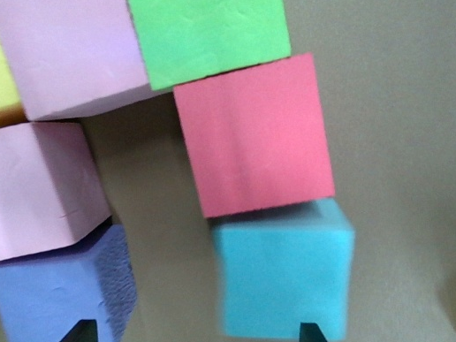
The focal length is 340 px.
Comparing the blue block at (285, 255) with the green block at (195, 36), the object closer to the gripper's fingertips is the blue block.
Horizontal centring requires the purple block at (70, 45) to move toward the right.
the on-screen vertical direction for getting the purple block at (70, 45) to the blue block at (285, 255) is down
